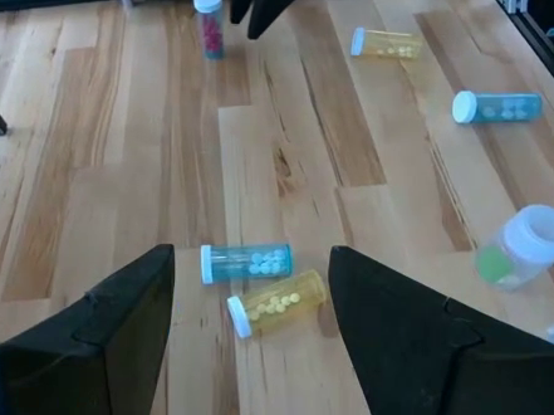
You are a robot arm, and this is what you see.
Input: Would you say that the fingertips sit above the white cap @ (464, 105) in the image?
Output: no
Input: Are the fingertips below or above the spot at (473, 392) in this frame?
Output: above
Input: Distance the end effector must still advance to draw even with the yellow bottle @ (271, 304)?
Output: approximately 13.5 cm
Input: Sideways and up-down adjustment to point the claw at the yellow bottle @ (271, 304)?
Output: right: 2.2 cm, down: 10.7 cm
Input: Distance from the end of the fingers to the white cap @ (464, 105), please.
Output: approximately 31.6 cm
